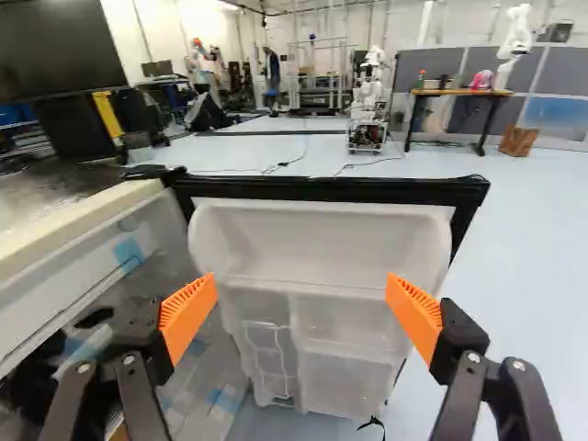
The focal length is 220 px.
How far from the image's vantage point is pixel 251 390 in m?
0.750

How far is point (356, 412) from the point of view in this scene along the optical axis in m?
0.645

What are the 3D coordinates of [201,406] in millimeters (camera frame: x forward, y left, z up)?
(702, 331, -576)

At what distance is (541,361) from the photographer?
82.1 cm

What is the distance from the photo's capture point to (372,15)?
211.99 inches

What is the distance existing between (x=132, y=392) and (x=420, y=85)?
3786mm

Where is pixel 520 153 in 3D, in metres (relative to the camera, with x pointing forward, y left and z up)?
(2.652, -2.684, 0.935)

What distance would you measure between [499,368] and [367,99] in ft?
10.348

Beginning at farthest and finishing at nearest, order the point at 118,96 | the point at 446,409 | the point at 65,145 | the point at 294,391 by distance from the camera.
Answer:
the point at 118,96 → the point at 65,145 → the point at 294,391 → the point at 446,409

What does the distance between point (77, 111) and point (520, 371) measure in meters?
4.189

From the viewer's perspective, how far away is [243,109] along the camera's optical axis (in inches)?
274.64

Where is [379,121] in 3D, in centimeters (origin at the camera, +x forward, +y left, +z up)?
(279.8, -97.8, 137.9)

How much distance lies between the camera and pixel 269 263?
1.317ft

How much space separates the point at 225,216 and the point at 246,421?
0.721 metres

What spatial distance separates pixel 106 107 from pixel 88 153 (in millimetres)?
839

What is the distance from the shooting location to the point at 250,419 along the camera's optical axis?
2.295ft

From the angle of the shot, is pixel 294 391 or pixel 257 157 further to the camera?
pixel 257 157

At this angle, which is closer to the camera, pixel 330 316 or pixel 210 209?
pixel 210 209

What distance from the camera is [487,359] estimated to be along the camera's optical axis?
0.351 ft

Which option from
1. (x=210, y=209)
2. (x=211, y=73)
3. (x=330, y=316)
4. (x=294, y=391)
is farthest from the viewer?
(x=211, y=73)

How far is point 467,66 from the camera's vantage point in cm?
265.0

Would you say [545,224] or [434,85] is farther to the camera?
[434,85]

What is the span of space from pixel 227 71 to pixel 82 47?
17.449 ft
